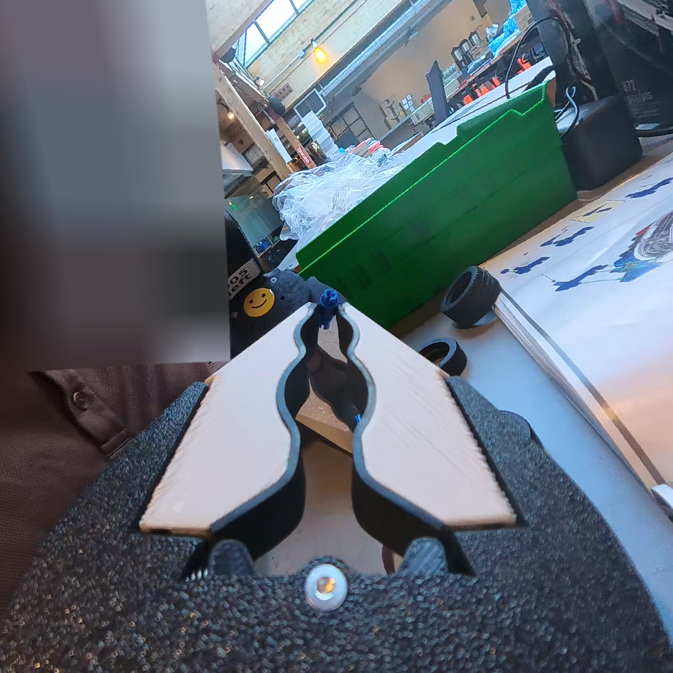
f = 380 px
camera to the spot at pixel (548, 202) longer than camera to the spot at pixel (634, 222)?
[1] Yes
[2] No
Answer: [1] Yes
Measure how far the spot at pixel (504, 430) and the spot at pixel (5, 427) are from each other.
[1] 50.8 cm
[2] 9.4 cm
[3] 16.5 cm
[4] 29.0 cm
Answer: [4] 29.0 cm
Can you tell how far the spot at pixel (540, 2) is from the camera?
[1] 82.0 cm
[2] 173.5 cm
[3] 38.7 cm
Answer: [3] 38.7 cm
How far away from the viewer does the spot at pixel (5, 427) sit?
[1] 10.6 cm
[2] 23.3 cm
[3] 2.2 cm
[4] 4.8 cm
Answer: [2] 23.3 cm
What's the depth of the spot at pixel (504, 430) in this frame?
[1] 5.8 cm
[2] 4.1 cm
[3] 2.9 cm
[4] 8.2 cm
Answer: [4] 8.2 cm
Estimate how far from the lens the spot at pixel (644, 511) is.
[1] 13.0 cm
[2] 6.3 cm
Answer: [1] 13.0 cm
